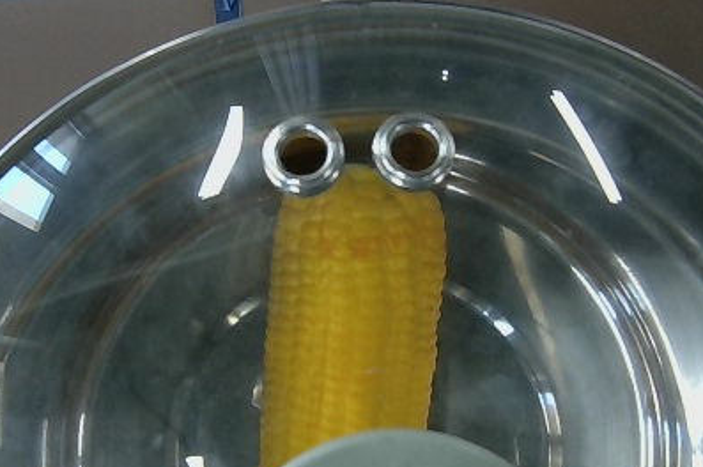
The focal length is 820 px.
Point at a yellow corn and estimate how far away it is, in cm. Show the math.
Position in the image: (358, 260)
Endpoints: (267, 318), (437, 332)
Apparent size = sqrt((437 - 267)**2 + (332 - 318)**2) = 171 px
Real size ~ 4.9 cm
Depth = focal length * real size / apparent size = 820 * 4.9 / 171 = 23.5 cm
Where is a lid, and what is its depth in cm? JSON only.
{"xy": [661, 335], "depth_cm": 23.4}
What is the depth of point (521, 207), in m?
0.240
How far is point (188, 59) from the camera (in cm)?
18.8
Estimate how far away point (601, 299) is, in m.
0.248
